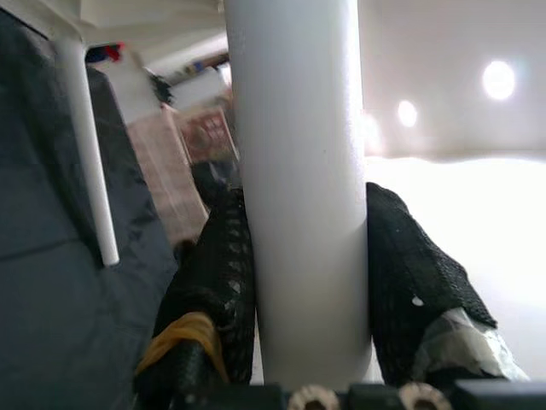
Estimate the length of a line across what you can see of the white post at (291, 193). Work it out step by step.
Real size ≈ 2.6 cm
Opposite edges: (246, 196), (364, 190)
Size in pixels = √((364 − 246)² + (196 − 190)²) = 118 px
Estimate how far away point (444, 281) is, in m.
0.059
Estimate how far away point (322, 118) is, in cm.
6.8
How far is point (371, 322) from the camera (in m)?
0.076
